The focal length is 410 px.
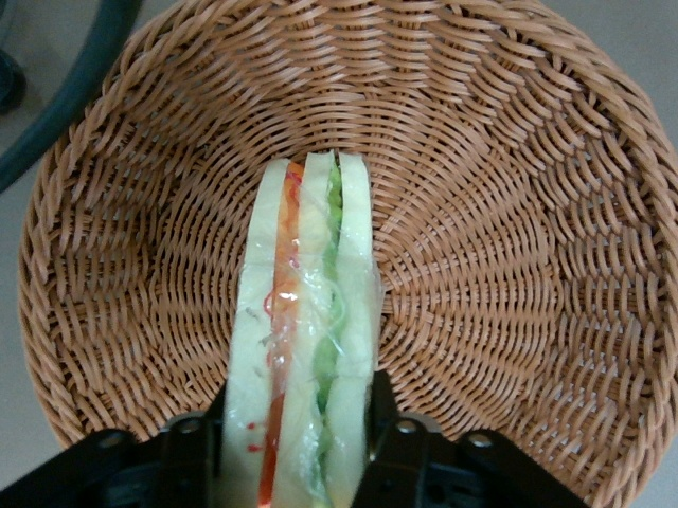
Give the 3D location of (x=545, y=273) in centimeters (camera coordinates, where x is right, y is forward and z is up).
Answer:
(10.3, 20.7, -0.7)

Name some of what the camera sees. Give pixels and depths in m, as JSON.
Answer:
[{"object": "sandwich", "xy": [307, 318], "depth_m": 0.138}, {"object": "basket", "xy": [531, 213], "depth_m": 0.206}]

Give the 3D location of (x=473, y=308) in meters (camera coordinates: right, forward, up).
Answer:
(0.067, 0.210, -0.025)

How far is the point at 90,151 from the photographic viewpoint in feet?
0.580

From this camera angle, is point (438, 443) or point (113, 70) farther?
point (113, 70)

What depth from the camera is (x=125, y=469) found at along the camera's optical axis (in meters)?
0.104

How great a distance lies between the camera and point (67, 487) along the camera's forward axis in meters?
0.091

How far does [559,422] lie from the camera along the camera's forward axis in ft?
0.659

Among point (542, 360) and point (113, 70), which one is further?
point (542, 360)

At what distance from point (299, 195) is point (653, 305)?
0.155 m

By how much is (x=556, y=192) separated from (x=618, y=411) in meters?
0.103

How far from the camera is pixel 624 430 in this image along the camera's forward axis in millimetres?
179

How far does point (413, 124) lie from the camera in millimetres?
205

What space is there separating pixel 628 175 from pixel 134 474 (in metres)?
0.205

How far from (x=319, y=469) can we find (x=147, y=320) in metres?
0.141

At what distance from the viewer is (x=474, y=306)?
210 millimetres

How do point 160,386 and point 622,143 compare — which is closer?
point 622,143

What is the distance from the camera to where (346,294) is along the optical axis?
14.5 cm
